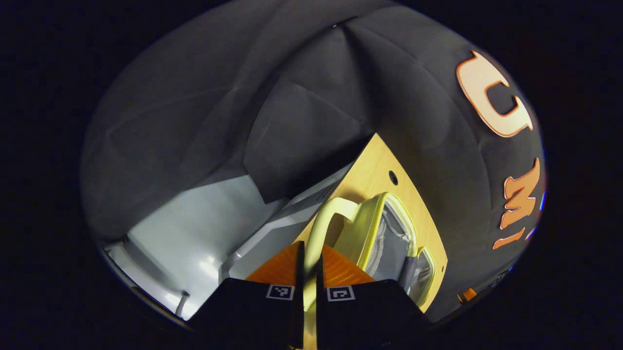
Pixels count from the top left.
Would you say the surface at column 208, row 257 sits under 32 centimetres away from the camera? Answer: No
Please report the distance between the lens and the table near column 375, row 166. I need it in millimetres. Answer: Approximately 460 millimetres
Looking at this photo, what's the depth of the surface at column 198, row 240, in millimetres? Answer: Approximately 683 millimetres
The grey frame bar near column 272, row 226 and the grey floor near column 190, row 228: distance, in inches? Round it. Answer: Approximately 21 inches
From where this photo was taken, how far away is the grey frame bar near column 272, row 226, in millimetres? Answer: Approximately 871 millimetres
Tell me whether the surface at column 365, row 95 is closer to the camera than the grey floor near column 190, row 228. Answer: Yes
